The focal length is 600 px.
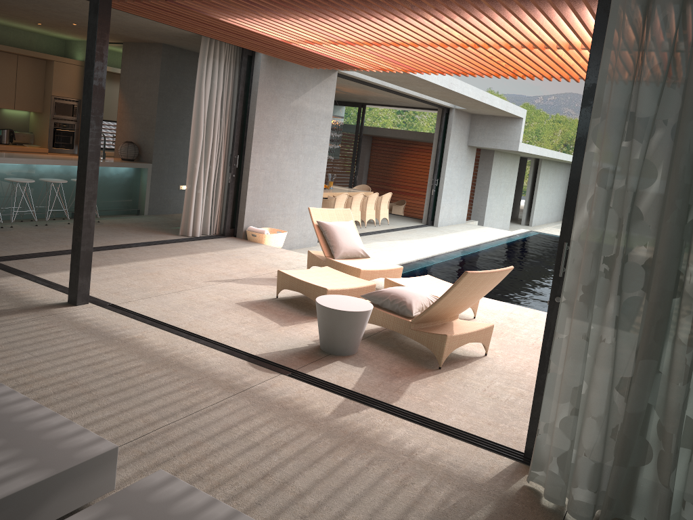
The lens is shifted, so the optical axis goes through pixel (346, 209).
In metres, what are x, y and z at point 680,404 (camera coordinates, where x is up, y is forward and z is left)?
(-0.86, 2.65, -1.48)

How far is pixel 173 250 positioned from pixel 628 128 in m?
6.32

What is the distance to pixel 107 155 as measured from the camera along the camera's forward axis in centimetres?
1193

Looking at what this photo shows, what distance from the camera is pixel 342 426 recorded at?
354 centimetres

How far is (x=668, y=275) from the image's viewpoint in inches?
106

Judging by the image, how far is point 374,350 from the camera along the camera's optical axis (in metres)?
5.00

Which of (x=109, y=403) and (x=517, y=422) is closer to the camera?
(x=109, y=403)

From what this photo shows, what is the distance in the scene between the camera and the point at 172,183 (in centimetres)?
1081

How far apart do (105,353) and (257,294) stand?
2239 mm

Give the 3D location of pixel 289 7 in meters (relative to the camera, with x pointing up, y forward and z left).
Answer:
(1.75, 5.18, 0.49)

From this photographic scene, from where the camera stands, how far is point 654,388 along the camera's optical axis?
2.84 m

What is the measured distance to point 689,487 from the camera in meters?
2.68

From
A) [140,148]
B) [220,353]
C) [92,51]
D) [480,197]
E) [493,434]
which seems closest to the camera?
[493,434]

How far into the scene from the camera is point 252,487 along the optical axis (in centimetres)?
283

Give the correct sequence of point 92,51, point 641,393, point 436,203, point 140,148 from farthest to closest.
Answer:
point 436,203
point 140,148
point 92,51
point 641,393

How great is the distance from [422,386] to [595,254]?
6.42 feet

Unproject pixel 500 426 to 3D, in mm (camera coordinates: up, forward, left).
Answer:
(-1396, 3847, -990)

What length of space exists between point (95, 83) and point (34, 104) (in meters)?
6.83

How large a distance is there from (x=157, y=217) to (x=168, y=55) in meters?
2.79

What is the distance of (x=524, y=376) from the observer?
4813mm

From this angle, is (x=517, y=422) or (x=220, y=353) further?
(x=220, y=353)

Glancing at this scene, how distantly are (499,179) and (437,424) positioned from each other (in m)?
18.0

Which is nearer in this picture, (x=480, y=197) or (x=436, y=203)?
(x=436, y=203)
